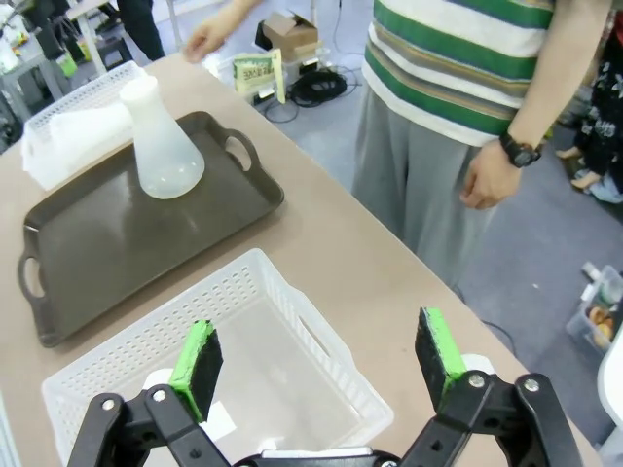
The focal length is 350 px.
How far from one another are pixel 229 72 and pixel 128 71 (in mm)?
1613

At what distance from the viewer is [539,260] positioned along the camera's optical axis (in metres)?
1.339

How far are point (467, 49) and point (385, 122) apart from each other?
26.0 cm

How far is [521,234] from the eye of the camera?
1413 mm

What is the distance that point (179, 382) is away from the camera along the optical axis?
0.095 m

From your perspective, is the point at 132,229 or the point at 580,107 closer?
the point at 132,229

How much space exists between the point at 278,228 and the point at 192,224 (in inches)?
4.81

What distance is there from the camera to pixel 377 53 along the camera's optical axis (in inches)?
21.69

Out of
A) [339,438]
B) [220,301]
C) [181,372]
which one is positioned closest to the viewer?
[181,372]

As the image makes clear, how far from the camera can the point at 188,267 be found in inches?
17.11

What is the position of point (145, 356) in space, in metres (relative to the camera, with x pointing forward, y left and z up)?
(0.346, 0.184, -0.127)

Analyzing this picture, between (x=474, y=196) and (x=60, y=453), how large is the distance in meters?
0.616

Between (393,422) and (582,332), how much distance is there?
1.271 m

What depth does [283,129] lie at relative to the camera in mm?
1904

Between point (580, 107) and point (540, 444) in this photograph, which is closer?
point (540, 444)

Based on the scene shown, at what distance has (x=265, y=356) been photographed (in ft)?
1.205

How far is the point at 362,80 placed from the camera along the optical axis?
2212mm

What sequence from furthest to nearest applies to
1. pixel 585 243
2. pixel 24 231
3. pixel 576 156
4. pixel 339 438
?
pixel 576 156
pixel 585 243
pixel 24 231
pixel 339 438

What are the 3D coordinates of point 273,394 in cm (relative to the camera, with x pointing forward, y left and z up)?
(34.3, 4.0, -15.9)

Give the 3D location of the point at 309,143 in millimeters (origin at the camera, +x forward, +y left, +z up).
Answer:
(1830, 15, 520)

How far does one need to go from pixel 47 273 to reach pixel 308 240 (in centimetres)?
40.4

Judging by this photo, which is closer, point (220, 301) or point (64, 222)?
point (220, 301)

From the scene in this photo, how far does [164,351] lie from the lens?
14.17 inches
